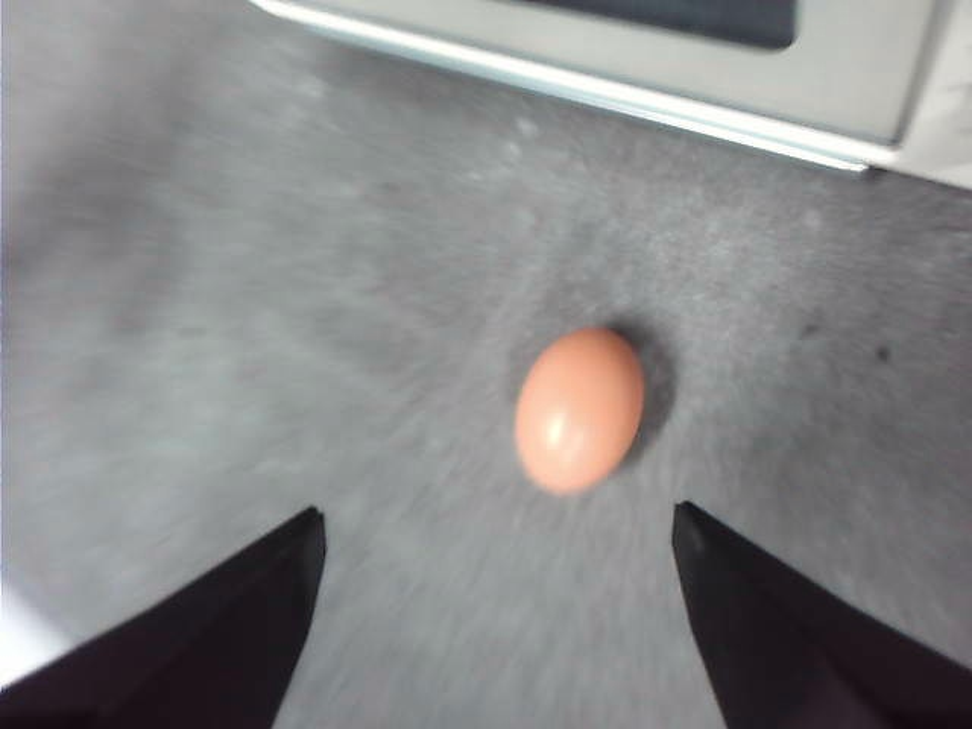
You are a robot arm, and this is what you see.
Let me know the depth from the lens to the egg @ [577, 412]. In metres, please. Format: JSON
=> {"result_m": 0.230}
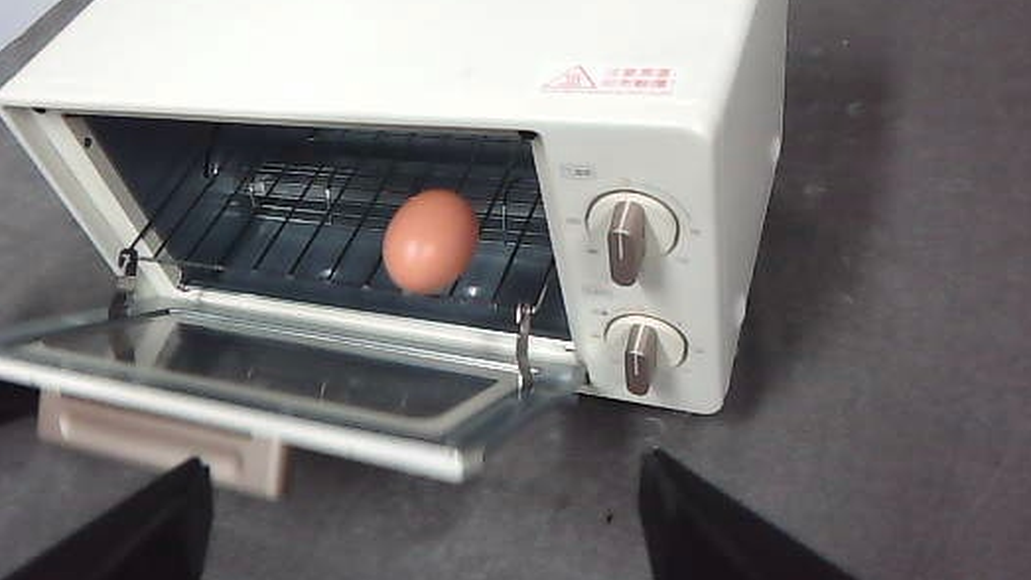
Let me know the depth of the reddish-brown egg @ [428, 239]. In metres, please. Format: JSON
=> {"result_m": 0.418}
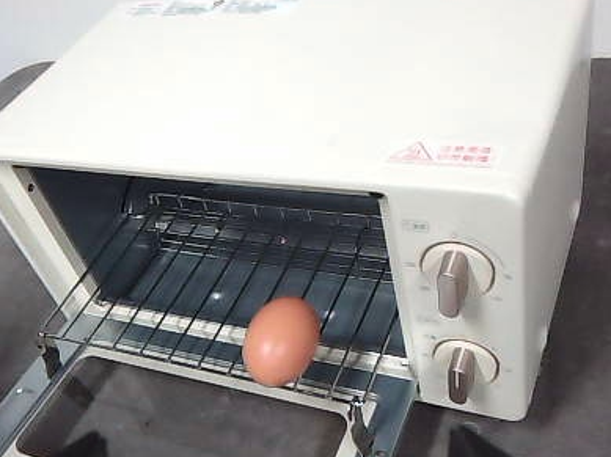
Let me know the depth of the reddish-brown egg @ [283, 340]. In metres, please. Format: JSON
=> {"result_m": 0.422}
